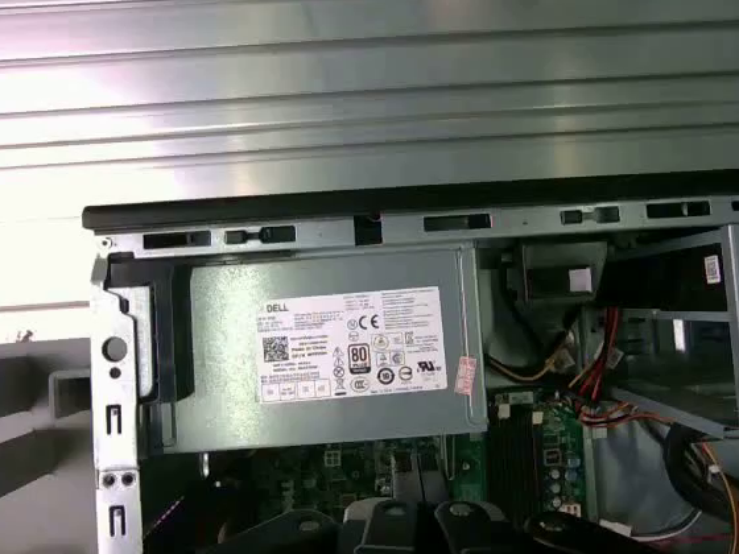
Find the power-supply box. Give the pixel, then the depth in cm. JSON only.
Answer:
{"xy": [334, 350], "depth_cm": 21.6}

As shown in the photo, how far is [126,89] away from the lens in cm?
38.5

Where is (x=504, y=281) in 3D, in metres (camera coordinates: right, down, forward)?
(0.095, 0.003, 0.365)

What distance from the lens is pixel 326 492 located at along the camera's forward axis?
1.140 ft

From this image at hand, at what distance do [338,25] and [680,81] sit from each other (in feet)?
0.853

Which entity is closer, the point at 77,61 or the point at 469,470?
the point at 469,470

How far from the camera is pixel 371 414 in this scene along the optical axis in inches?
8.46

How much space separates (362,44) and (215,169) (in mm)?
142

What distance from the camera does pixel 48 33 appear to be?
1.272 ft

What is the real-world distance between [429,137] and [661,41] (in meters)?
0.192

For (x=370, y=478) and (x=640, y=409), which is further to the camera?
(x=370, y=478)

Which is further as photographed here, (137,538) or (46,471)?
(46,471)

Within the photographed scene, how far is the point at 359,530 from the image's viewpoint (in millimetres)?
103

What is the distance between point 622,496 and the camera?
364mm

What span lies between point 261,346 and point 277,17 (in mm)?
280

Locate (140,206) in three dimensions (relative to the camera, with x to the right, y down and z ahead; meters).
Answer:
(-0.091, -0.028, 0.209)

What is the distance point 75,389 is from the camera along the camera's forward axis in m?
0.342

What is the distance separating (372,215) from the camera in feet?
0.688
